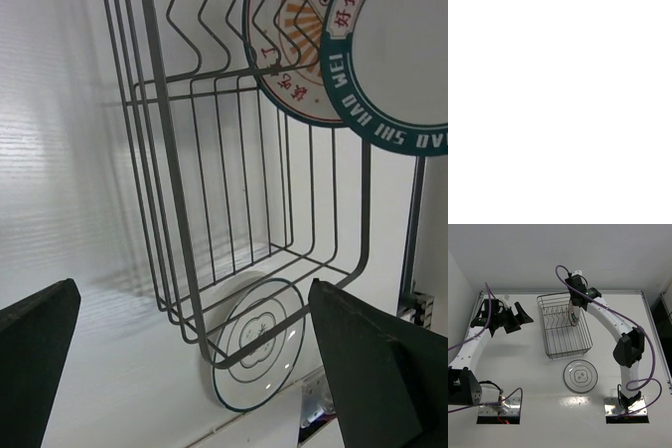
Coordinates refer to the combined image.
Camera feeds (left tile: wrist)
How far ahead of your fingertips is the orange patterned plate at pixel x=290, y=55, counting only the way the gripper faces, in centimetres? It's 30.2 centimetres.
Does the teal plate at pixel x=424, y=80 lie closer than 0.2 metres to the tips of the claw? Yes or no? No
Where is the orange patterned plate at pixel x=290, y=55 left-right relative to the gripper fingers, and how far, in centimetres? Maybe 8.9 centimetres right.
